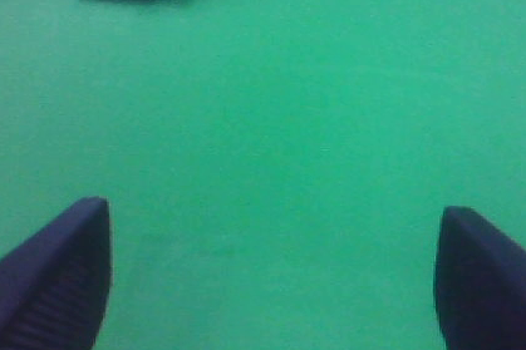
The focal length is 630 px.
**Question:** gripper pushed 0.9 meters where it points... still short of the smooth green table cover near 381,55?
**Answer:** nope

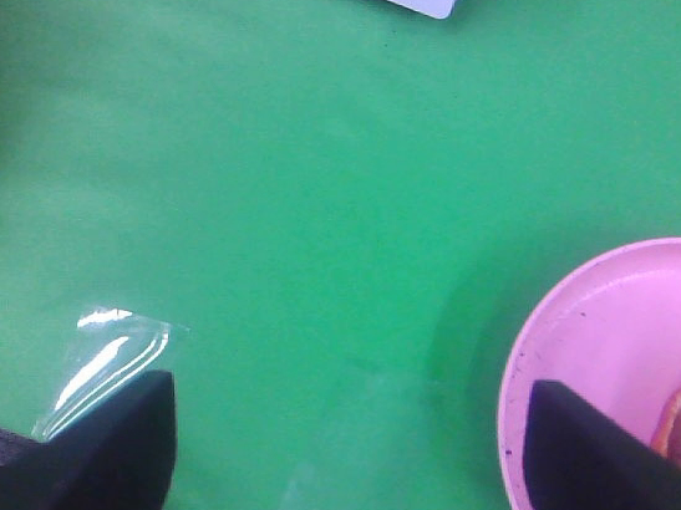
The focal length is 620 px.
**Question:** gripper pushed 0.11 meters where it points... still short of the pink plate near 606,331?
**Answer:** yep

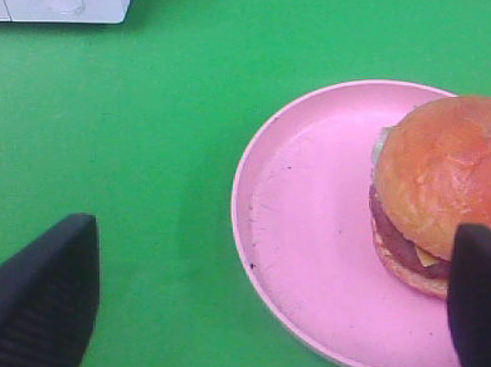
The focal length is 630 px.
**Question:** gripper pushed 0.4 meters where it points... still short of the pink plate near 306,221?
**Answer:** nope

